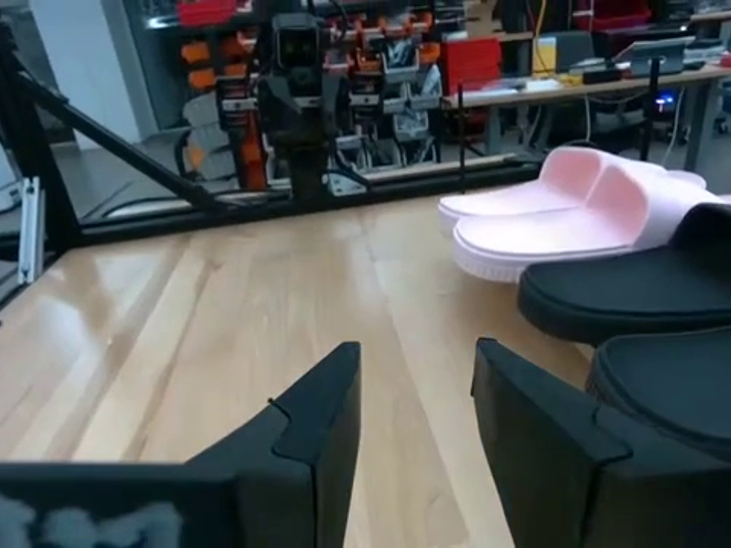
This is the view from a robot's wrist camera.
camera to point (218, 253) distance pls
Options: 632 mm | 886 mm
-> 632 mm
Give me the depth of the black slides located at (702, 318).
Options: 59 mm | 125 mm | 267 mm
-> 267 mm
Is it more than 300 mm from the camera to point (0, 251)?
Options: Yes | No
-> Yes
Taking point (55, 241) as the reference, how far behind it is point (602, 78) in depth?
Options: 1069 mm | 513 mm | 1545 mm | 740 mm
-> 1545 mm
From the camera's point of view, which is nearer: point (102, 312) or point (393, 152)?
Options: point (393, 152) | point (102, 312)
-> point (102, 312)
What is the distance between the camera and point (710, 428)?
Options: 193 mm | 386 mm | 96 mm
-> 193 mm
